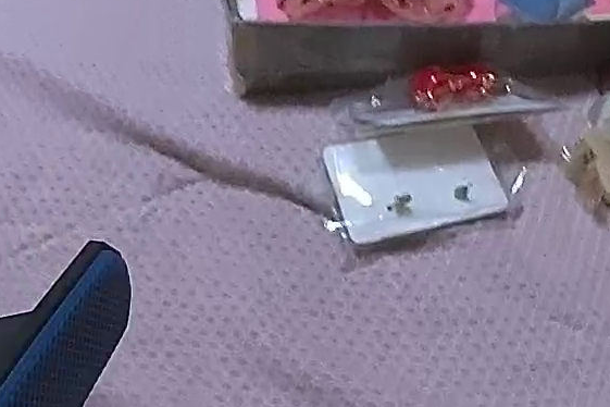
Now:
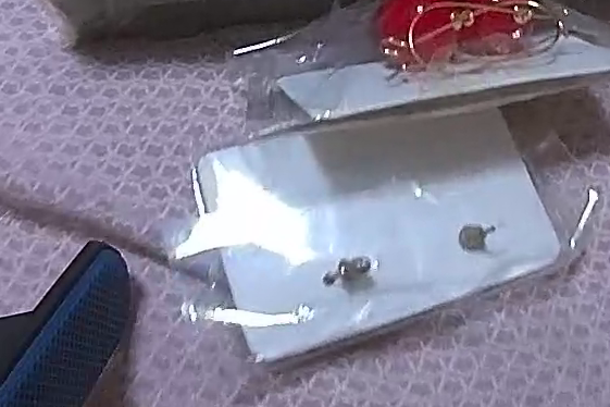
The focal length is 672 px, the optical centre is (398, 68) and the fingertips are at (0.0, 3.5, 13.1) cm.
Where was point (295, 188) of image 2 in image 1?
[371, 165]
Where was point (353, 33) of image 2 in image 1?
[398, 91]
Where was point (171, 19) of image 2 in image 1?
[299, 82]
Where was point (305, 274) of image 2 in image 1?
[377, 206]
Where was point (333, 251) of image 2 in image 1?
[391, 194]
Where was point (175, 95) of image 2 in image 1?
[302, 122]
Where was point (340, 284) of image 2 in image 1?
[395, 210]
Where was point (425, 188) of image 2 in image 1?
[436, 166]
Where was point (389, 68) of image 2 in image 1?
[417, 108]
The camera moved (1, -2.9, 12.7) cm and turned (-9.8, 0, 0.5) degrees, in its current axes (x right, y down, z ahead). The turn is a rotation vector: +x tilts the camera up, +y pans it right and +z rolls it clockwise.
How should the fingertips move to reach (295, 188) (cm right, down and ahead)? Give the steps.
In image 1: (371, 165)
Lens distortion: small
Corrected for the turn = (371, 165) rotated by (9.8, 0, -0.5) degrees = (372, 50)
Parallax in y = 50 - 188 = -138 px
Pixels from centre = 50 - 68 = -18 px
Depth = (focal length * move down - pixels from centre * move ahead) / parallax = (672 * (-2.9) - (-18) * 12.7) / (-138) = (-1948.8 - (-228.6)) / (-138) = -1720.2 / (-138) = 12.5 cm
Right of the camera = (x - centre x) * depth / focal length = (295 - 398) * 12.5 / 672 = -1.9 cm
Down from the camera = (y - centre y) * depth / focal length = (188 - 68) * 12.5 / 672 = 2.2 cm
From the fingertips = (right, down, depth) - fingertips = (-1.9, 2.2, 12.5) - (0.0, 3.5, 13.1) = (-1.9, -1.3, -0.6) cm
Would the fingertips close on that exact spot? maybe
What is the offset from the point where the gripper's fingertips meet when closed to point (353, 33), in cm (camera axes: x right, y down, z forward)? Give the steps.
In image 1: (398, 91)
Lens distortion: small
Corrected for the turn = (398, 91) rotated by (9.8, 0, -0.5) degrees = (398, -25)
Parallax in y = -25 - 33 = -58 px
Pixels from centre = -25 - 68 = -93 px
Depth = (focal length * move down - pixels from centre * move ahead) / parallax = (672 * (-2.9) - (-93) * 12.7) / (-58) = (-1948.8 - (-1181.1)) / (-58) = -767.7 / (-58) = 13.2 cm
Right of the camera = (x - centre x) * depth / focal length = (353 - 398) * 13.2 / 672 = -0.9 cm
Down from the camera = (y - centre y) * depth / focal length = (33 - 68) * 13.2 / 672 = -0.7 cm
From the fingertips = (right, down, depth) - fingertips = (-0.9, -0.7, 13.2) - (0.0, 3.5, 13.1) = (-0.9, -4.2, 0.1) cm
Would the fingertips close on that exact spot? no
